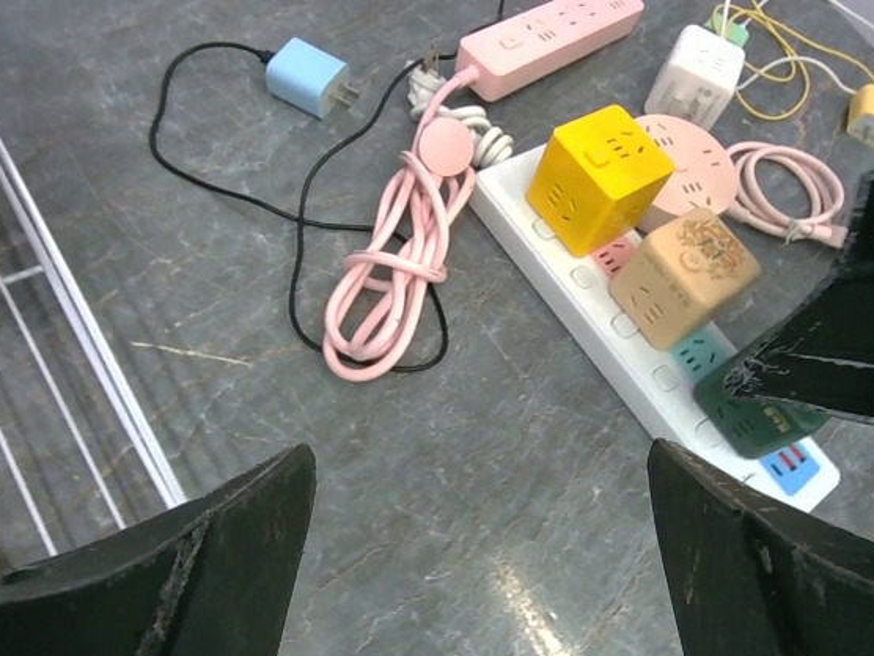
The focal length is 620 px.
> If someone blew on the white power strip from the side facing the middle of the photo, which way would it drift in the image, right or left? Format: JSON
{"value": "right"}
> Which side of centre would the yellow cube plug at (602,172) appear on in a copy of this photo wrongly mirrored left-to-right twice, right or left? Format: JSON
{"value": "right"}
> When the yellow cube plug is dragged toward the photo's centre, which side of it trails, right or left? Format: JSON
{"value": "right"}
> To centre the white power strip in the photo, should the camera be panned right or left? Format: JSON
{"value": "right"}
